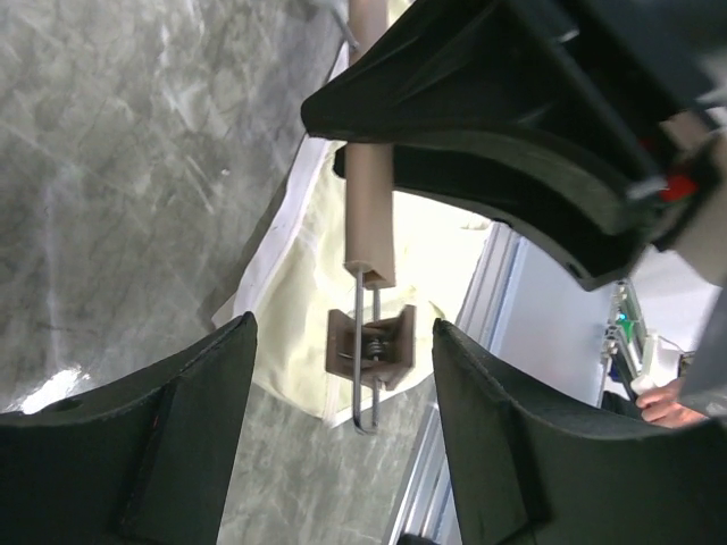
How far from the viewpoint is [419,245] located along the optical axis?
13.98 inches

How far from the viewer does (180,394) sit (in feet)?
0.288

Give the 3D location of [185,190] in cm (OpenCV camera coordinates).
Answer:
(-8.5, -4.1, 21.4)

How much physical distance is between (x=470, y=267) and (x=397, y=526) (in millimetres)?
230

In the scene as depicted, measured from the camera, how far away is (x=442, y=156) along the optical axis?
17.9cm

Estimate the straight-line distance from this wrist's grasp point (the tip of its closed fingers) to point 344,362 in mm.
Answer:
12

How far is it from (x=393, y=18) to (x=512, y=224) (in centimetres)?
21.8

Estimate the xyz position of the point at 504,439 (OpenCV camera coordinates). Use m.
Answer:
(0.024, 0.027, 0.073)

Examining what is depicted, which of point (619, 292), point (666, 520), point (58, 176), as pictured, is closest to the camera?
point (666, 520)

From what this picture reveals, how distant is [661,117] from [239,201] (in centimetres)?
18.9

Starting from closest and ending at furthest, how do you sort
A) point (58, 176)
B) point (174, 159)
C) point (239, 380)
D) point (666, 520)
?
point (666, 520) < point (239, 380) < point (58, 176) < point (174, 159)

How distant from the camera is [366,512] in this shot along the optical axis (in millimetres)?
328

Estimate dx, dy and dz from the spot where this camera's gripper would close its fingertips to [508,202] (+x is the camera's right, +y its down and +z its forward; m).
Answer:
(0.061, -0.045, 0.017)

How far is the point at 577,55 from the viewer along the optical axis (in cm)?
12.4

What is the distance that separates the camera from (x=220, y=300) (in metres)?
0.231

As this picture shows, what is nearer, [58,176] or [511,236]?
[58,176]

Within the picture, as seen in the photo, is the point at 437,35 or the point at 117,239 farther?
the point at 117,239

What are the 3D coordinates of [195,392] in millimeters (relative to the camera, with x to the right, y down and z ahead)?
(-36, 25, 96)

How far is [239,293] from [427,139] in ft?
0.422

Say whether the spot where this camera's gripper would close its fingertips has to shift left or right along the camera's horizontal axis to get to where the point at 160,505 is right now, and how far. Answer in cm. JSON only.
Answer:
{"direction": "left", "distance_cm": 3.1}

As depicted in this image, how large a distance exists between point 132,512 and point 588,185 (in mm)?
122

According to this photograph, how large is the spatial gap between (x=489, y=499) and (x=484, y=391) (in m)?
0.020

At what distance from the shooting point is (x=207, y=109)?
221mm

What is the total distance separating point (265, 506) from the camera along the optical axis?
0.258 meters

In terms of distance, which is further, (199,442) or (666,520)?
(199,442)

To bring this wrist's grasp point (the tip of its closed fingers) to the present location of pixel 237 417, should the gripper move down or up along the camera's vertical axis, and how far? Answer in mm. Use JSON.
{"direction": "down", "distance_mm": 23}

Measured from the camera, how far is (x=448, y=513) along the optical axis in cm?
41.3
